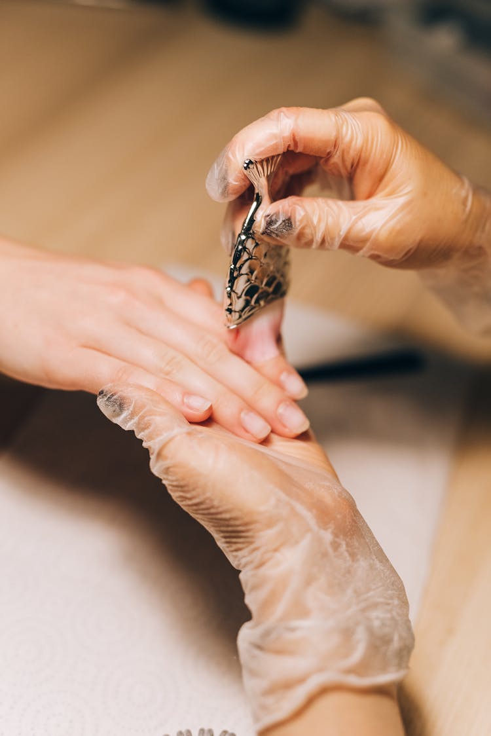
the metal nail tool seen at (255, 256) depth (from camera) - 474 millimeters.
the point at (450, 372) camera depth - 636 millimeters.
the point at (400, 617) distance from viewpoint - 420 millimeters.
